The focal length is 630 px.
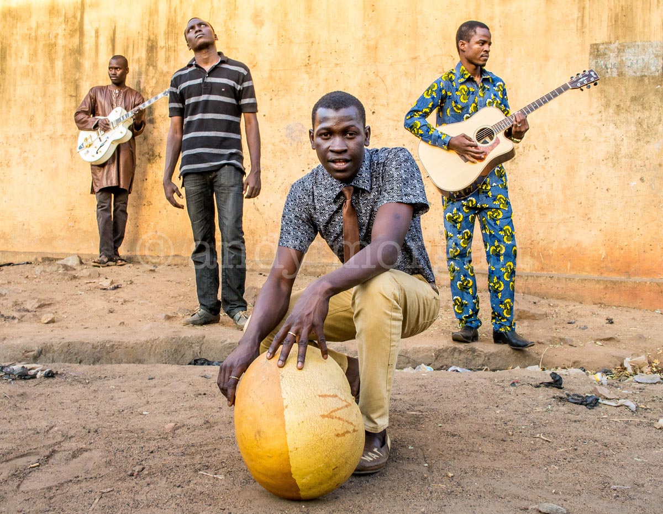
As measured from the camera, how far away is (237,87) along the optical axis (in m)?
5.03

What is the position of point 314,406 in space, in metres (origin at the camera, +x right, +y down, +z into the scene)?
(-0.05, 0.47, 1.99)

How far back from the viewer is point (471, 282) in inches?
175

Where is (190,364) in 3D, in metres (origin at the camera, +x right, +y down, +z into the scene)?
(-0.98, 0.75, 4.40)

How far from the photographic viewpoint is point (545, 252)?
6.18m

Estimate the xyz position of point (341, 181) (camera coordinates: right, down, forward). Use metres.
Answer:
(0.04, -0.31, 2.60)

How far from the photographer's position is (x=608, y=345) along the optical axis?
15.1 feet

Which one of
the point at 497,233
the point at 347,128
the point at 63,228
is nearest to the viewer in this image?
the point at 347,128

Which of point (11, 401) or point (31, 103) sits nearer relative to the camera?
point (11, 401)

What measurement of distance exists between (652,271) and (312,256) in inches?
130

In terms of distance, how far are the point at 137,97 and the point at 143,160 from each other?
2.40 feet

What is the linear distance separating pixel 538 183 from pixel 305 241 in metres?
4.15

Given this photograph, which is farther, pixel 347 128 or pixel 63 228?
pixel 63 228

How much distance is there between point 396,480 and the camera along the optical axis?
7.37 feet

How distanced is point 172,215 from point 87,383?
13.2 feet

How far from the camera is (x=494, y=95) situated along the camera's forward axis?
4.49m

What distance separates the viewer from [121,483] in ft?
7.32

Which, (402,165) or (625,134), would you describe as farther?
(625,134)

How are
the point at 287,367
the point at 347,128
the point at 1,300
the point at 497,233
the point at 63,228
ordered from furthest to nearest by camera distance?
the point at 63,228 > the point at 1,300 > the point at 497,233 > the point at 347,128 > the point at 287,367

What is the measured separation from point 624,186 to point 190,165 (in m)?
4.00

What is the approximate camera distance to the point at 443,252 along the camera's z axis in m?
6.43

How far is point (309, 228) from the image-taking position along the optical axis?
273 cm

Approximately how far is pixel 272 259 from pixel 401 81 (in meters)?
2.33
